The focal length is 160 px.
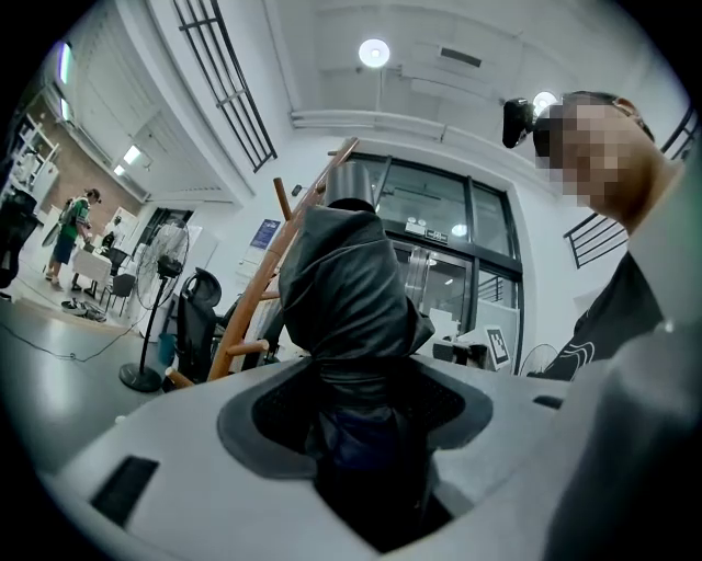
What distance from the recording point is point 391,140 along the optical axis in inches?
101.84

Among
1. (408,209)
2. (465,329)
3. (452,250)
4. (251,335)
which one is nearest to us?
(251,335)

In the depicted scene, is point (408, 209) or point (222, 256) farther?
point (408, 209)

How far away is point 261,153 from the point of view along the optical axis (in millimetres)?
2316

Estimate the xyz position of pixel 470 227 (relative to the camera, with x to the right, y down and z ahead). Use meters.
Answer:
(1.881, -0.820, 2.286)

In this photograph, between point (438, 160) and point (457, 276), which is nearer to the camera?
point (457, 276)

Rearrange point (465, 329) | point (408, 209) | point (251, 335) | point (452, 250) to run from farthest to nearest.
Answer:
point (408, 209) > point (452, 250) > point (465, 329) > point (251, 335)

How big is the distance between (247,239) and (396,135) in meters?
3.296

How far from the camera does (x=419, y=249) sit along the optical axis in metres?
2.126

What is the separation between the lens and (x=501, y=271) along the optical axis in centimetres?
200.1

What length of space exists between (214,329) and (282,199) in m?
0.723

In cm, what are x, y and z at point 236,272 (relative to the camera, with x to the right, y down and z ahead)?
(-147.7, -7.4, 184.6)

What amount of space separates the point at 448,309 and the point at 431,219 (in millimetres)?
1446

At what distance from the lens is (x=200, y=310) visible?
61.7 cm

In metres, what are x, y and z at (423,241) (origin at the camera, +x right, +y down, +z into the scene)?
(0.962, -0.497, 2.122)

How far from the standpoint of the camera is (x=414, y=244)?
2.154 meters

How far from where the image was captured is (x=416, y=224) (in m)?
2.145

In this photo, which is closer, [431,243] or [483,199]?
[431,243]

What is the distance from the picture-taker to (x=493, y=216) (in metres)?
2.452

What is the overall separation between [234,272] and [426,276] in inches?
96.34

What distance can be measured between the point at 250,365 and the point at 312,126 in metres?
4.412

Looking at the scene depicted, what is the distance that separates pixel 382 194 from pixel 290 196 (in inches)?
58.94

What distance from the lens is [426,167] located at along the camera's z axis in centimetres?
280.7
